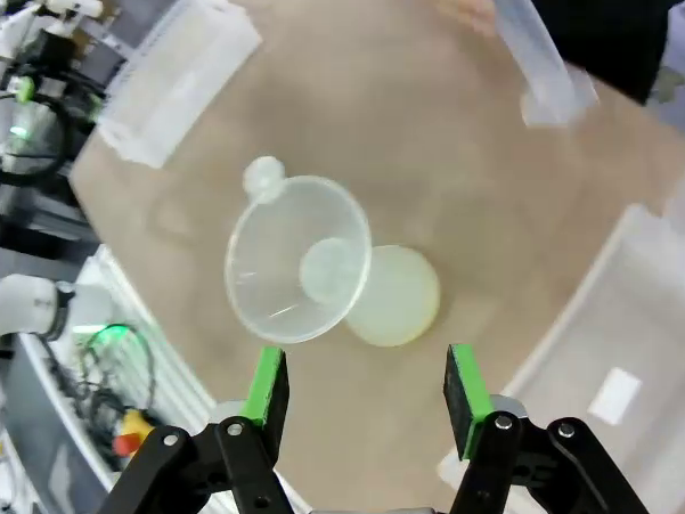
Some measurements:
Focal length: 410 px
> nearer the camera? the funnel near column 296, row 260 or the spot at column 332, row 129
The funnel near column 296, row 260.
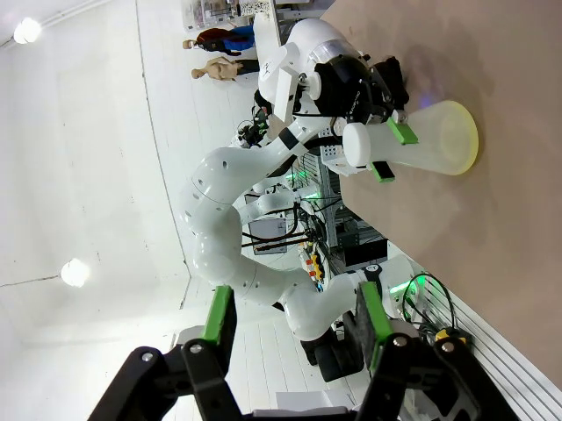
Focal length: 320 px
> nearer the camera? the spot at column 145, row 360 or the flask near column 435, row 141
The spot at column 145, row 360.
